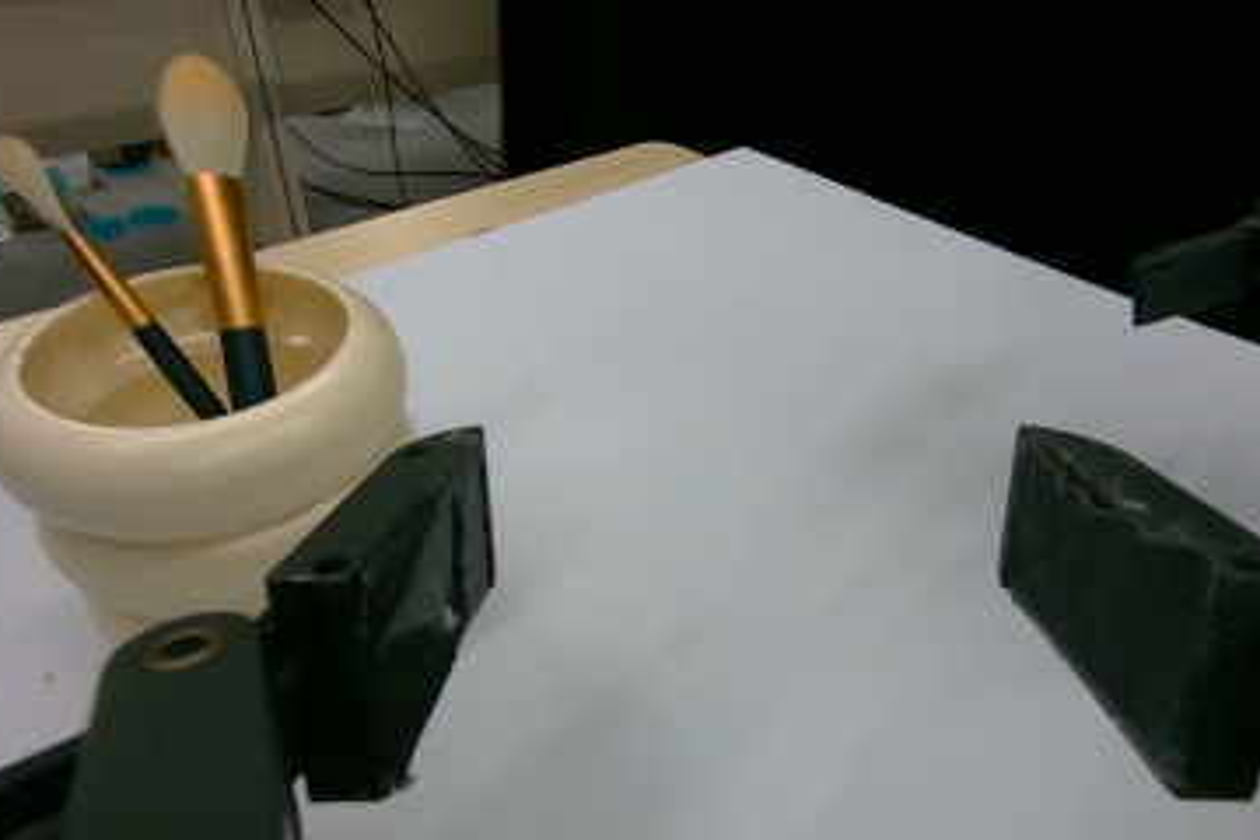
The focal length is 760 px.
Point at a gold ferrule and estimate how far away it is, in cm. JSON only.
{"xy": [218, 201], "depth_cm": 21.8}
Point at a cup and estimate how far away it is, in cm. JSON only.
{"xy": [176, 498], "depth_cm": 18.0}
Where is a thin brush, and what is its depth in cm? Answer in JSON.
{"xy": [12, 159], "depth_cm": 19.3}
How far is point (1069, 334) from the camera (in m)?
0.450
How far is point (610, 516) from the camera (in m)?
0.303
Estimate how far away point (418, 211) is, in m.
0.538
